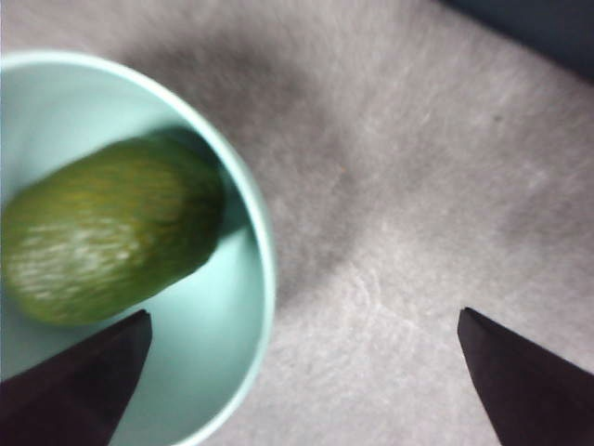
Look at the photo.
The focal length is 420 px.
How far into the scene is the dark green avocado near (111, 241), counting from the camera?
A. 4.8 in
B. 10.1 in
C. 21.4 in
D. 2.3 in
A.
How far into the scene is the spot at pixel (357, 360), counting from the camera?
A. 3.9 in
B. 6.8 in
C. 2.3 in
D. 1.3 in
B.
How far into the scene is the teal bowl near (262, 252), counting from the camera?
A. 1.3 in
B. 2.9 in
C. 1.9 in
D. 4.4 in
D.
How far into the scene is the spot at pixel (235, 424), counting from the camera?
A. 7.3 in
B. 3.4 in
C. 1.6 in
A.
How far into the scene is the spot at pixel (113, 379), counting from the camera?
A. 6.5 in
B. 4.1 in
B.
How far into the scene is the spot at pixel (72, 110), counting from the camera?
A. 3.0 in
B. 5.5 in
B.
